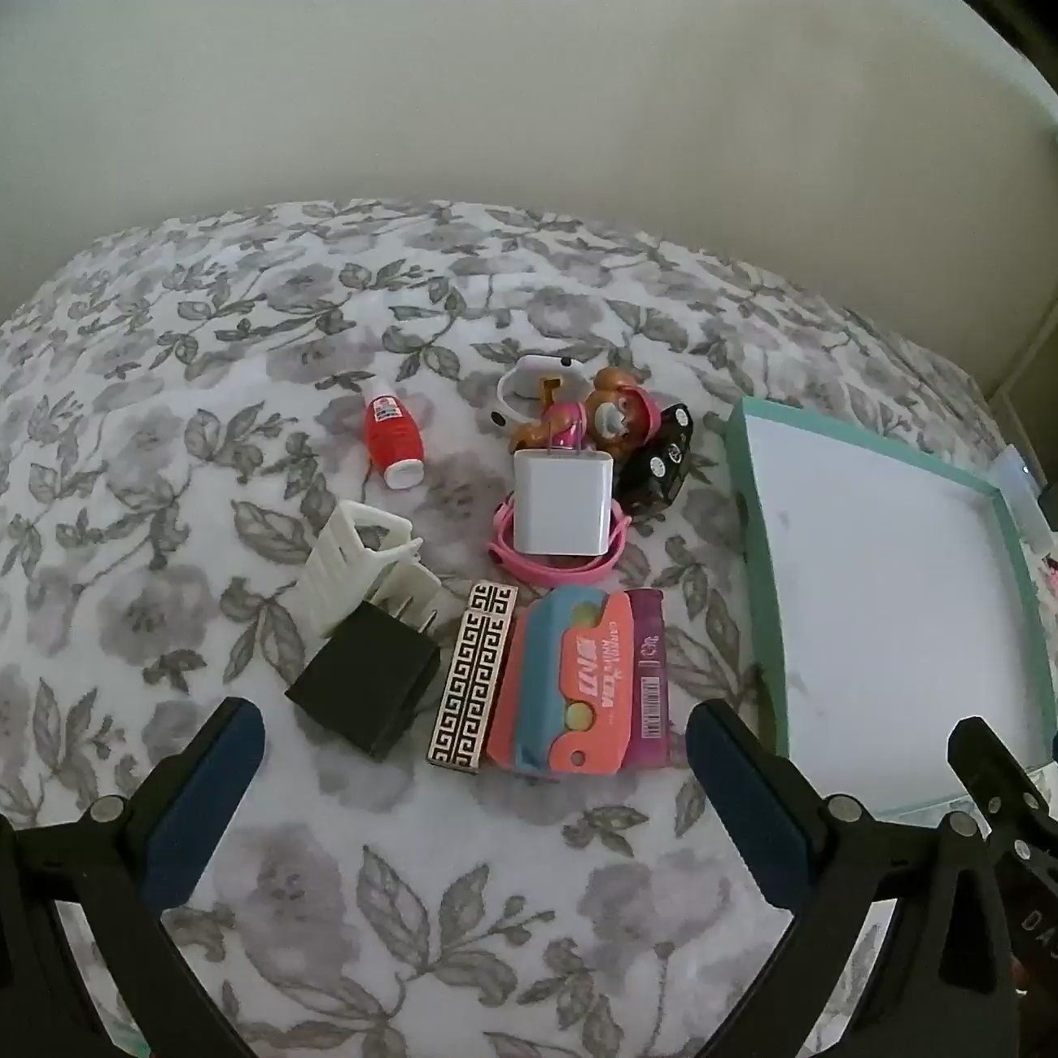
If the arm slides the patterned bar to the left in the image, does that move it toward or away from the black toy car? away from
If I put my fingers on the left side of the black toy car, from the camera's view, are they between the black toy car and the patterned bar? yes
